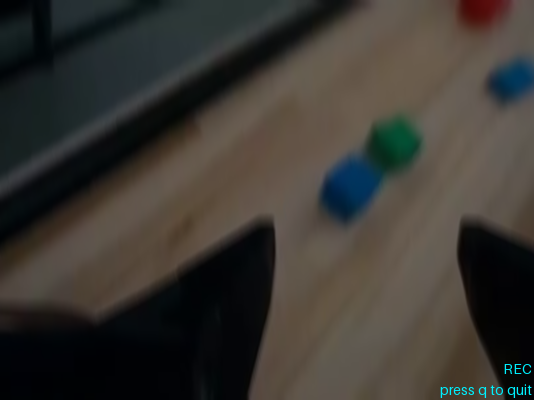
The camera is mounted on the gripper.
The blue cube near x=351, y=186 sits 18.0 cm from the gripper's fingertips.
